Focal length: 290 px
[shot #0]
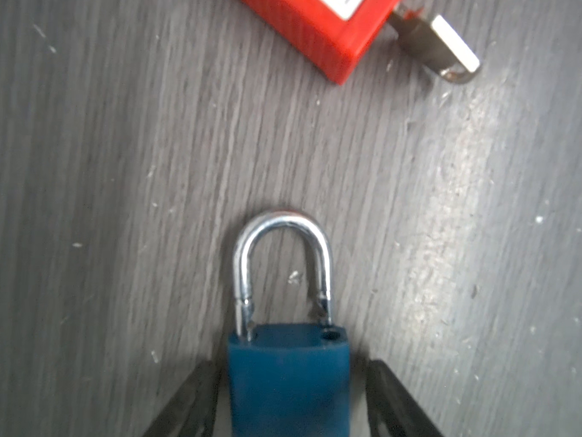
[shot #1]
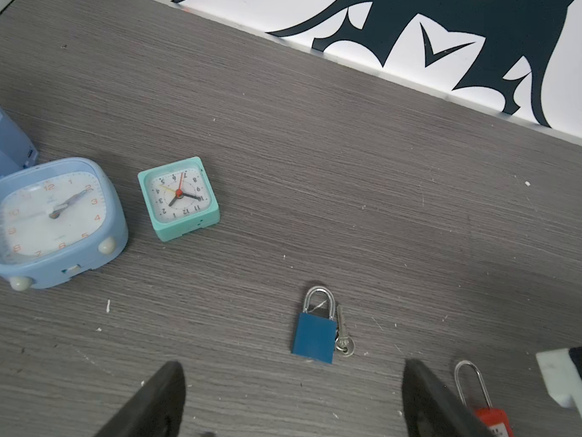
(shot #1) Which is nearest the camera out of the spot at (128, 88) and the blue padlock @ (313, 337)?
blue padlock @ (313, 337)
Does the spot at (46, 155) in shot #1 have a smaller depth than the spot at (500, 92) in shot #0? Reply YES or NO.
NO
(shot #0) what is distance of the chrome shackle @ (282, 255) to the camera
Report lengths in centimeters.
9.4
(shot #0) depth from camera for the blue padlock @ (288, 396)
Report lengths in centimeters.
8.5
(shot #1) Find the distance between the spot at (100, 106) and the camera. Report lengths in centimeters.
32.0
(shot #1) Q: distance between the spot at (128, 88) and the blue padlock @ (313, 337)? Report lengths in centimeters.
33.5
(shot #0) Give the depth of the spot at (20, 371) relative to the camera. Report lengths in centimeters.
9.6
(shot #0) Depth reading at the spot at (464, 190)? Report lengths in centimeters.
9.3
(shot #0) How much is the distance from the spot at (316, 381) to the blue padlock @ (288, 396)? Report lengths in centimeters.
0.9
